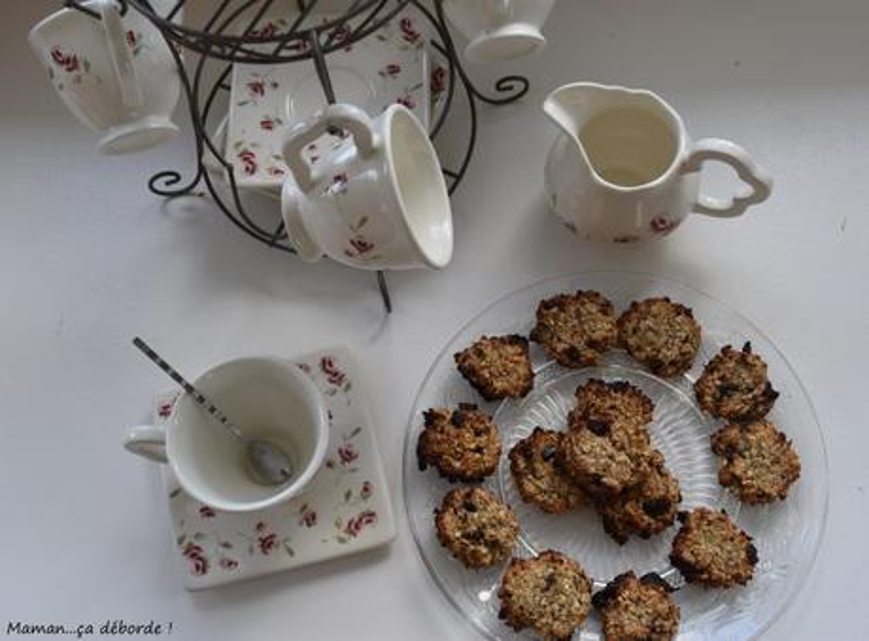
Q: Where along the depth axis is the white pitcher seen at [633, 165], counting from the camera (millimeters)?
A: Approx. 954 mm.
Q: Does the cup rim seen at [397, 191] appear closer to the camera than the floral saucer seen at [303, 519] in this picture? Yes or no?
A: Yes.
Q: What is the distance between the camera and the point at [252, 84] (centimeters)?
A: Approx. 98.3 cm.
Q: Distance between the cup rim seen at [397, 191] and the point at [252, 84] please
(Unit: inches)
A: Approx. 9.5 in.
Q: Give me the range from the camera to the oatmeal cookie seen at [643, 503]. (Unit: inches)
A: Approx. 35.3 in.
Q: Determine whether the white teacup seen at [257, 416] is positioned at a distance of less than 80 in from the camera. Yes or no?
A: Yes.
